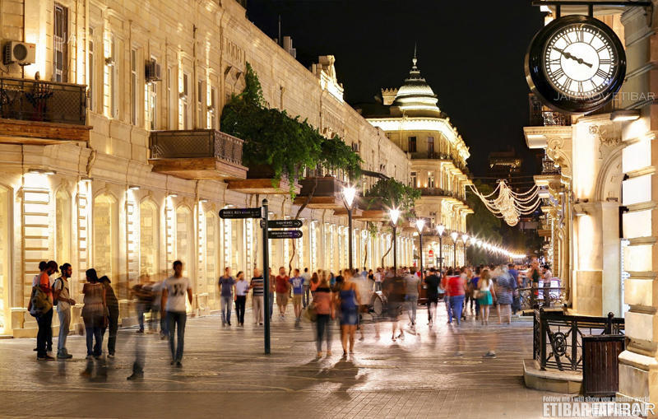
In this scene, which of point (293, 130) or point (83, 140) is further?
point (293, 130)

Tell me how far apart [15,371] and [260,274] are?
13320 millimetres

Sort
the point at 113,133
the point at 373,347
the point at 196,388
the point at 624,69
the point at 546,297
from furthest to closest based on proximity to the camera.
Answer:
the point at 546,297 → the point at 113,133 → the point at 373,347 → the point at 196,388 → the point at 624,69

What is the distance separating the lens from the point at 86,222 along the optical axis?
1016 inches

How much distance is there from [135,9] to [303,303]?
13250 mm

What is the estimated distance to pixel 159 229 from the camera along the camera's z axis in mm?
31047

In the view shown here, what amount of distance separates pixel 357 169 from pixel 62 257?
24.2 meters

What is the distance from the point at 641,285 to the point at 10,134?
14.9 meters

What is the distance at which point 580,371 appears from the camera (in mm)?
13594

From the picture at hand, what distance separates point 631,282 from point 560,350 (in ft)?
7.97

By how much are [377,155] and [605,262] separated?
1992 inches

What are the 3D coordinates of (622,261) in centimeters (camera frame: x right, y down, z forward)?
(733, 130, 2562)

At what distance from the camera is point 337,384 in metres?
14.9

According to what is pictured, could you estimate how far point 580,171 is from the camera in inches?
1058

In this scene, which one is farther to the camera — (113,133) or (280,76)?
(280,76)

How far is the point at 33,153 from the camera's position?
2327cm

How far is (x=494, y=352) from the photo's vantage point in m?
19.4

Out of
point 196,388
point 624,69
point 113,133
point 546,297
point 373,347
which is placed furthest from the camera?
point 546,297

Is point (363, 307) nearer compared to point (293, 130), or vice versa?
point (363, 307)

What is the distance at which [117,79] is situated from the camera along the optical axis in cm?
2839

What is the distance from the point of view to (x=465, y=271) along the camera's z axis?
3956cm

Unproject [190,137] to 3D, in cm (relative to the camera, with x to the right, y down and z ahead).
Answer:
(-414, -214, 3059)

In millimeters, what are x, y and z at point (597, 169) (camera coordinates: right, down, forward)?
(6904, -1036, 26344)
